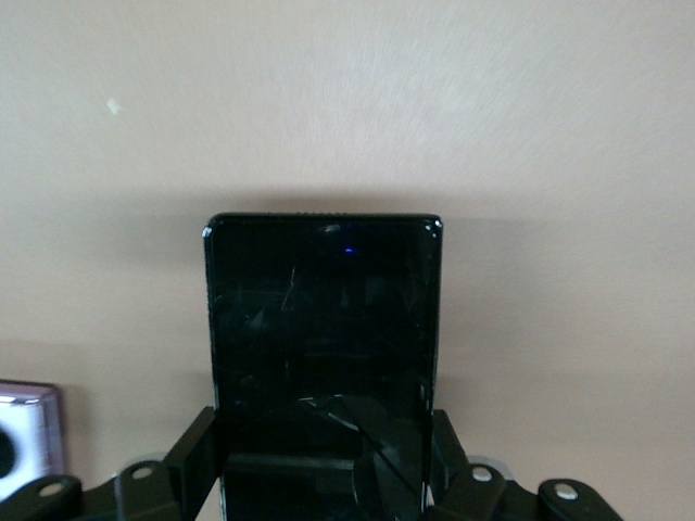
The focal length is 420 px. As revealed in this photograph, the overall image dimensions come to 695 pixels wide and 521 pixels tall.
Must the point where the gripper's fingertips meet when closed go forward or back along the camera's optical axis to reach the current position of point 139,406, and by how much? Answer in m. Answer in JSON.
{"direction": "forward", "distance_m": 0.029}

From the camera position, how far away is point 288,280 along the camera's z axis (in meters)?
0.128

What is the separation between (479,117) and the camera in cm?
15.8

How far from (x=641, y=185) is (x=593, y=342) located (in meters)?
0.067

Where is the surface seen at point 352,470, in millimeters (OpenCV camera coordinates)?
(0, 68, 138)

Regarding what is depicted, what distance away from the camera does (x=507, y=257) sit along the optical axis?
0.561 ft

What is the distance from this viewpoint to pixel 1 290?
18.1cm

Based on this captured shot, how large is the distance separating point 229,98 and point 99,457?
17.8 centimetres

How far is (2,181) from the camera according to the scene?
17.0 cm

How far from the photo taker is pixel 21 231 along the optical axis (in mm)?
175

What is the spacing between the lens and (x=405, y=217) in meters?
0.124

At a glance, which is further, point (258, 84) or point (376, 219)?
point (258, 84)

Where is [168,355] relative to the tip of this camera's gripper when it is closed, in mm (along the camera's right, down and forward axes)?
(-71, -22, 22)

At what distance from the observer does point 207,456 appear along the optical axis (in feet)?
0.455

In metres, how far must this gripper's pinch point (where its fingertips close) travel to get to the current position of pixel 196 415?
0.068

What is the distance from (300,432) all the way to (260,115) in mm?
116

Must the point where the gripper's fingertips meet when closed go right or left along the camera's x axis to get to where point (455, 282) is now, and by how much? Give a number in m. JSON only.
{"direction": "right", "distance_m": 0.054}

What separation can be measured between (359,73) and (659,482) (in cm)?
22.5

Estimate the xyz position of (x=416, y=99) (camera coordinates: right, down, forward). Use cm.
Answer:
(2.5, -6.2, 15.8)

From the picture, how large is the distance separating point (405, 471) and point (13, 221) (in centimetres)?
18.4

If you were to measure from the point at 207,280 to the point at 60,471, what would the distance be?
0.480 feet

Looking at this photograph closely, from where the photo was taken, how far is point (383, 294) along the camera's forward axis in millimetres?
127

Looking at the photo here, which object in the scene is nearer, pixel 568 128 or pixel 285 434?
pixel 285 434

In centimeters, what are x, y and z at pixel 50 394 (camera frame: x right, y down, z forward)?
(-13.5, 5.8, 18.7)

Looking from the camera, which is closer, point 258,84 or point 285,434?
point 285,434
